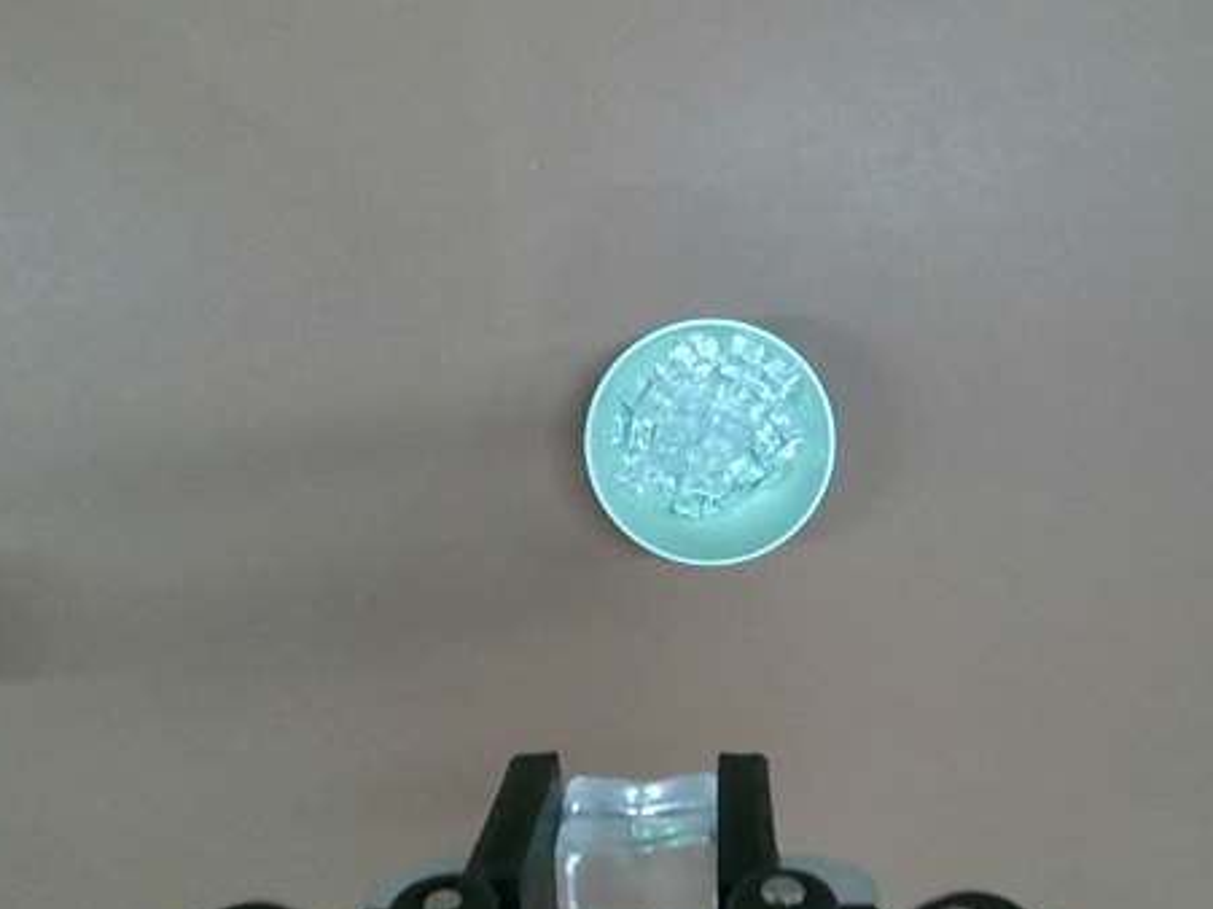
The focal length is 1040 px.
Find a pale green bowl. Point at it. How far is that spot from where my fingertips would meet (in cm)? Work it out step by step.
Where the fingertips would meet: pixel (636, 810), depth ≈ 16.4 cm
Pale green bowl: pixel (743, 533), depth ≈ 58.4 cm
Ahead = object depth - fingertip depth = 58.4 - 16.4 = 42.0 cm
Right of the fingertips ≈ 3.2 cm
Down from the fingertips ≈ -0.3 cm
Total distance = √(ahead² + right² + down²) = √(42.0² + 3.2² + (-0.3)²) = 42.1 cm
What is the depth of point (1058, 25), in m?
0.577
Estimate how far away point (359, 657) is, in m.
0.636
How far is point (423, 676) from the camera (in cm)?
63.8
